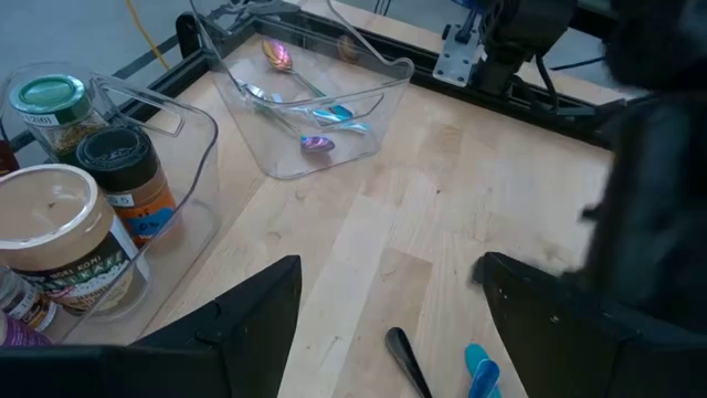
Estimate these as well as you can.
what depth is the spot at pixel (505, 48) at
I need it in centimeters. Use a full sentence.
From the viewpoint of this photo, the spot at pixel (505, 48) is 44.6 cm away.
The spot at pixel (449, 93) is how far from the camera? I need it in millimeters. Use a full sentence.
The camera sees the spot at pixel (449, 93) at a depth of 510 mm.
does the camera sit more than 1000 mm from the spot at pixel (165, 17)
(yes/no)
yes
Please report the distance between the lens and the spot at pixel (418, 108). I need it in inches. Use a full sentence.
The distance from the camera to the spot at pixel (418, 108) is 19.1 in.
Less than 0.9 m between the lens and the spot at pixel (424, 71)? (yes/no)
yes
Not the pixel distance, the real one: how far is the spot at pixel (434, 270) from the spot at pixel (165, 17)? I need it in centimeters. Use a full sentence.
The distance from the spot at pixel (434, 270) to the spot at pixel (165, 17) is 230.8 cm.
